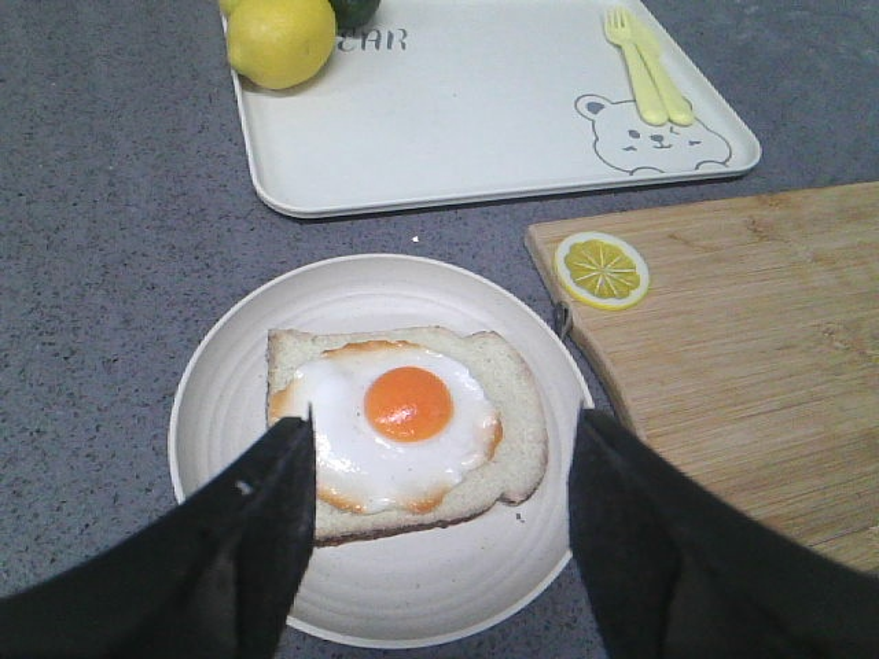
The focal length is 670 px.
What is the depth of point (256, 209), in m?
0.417
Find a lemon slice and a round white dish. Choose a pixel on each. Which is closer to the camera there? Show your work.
Lemon slice: pixel (602, 271), depth ≈ 39.9 cm
Round white dish: pixel (419, 589), depth ≈ 29.2 cm
Comparison: 29.2 < 39.9
Closer to the camera: round white dish
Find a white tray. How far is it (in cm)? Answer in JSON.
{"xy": [453, 102], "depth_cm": 51.0}
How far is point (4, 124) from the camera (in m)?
0.429
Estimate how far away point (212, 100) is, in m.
0.472
